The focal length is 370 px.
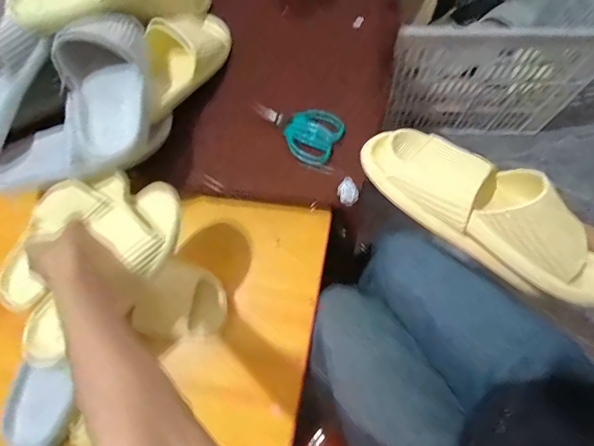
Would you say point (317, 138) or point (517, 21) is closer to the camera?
point (317, 138)

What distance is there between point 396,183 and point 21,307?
1.972ft

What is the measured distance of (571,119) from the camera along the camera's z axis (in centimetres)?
125.5

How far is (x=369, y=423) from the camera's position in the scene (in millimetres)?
475

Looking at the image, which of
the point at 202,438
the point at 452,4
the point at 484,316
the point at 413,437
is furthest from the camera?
the point at 452,4

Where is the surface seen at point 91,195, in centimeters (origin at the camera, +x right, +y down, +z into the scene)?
(-31.7, -4.2, 58.6)

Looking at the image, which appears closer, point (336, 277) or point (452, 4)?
point (336, 277)

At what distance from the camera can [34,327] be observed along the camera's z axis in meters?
0.459

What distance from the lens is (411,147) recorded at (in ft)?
1.268

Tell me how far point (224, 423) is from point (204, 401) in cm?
4.1

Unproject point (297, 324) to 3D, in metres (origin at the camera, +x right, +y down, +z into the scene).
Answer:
(0.001, 0.155, 0.572)

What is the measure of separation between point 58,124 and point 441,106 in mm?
949

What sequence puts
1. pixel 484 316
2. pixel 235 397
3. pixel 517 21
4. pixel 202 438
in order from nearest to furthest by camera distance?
pixel 202 438 → pixel 484 316 → pixel 235 397 → pixel 517 21

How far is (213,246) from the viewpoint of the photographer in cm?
60.0

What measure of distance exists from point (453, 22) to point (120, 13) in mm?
1071

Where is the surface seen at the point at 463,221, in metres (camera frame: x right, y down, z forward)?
(0.164, -0.001, 0.363)

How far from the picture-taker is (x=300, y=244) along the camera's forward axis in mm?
605

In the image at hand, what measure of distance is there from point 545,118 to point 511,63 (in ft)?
0.868

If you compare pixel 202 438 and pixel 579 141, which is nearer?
pixel 202 438

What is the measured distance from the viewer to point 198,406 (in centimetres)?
52.8

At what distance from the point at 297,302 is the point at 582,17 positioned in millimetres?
1292

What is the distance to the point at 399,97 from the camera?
1026mm

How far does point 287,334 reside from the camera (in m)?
0.570
